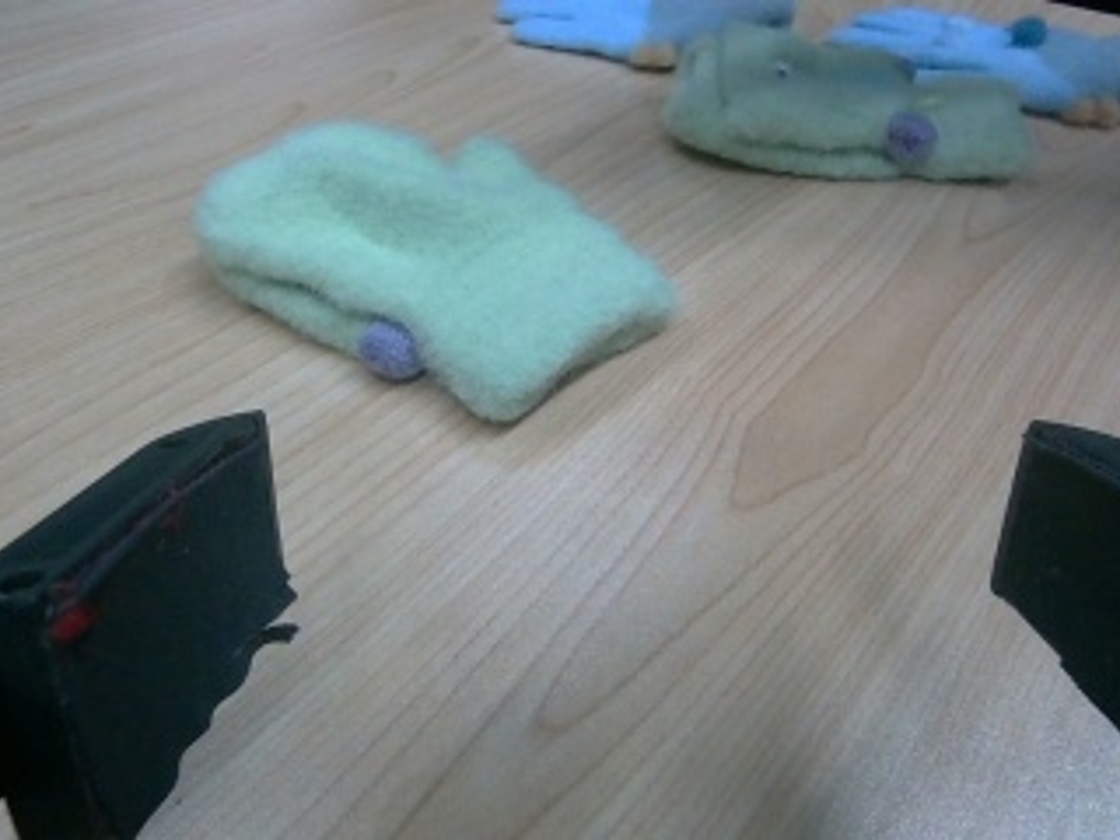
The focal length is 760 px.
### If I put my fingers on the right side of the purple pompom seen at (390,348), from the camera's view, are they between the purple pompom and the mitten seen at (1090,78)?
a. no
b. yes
b. yes

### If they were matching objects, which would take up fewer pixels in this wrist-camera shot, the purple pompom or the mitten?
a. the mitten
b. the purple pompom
a. the mitten

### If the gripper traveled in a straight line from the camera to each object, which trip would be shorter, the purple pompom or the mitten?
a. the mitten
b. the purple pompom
b. the purple pompom

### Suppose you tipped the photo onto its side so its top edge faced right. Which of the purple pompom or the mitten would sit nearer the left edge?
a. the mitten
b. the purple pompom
b. the purple pompom

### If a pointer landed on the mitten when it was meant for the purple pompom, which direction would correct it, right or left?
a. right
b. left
b. left

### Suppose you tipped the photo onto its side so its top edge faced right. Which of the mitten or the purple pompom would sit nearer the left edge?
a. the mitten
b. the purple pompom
b. the purple pompom

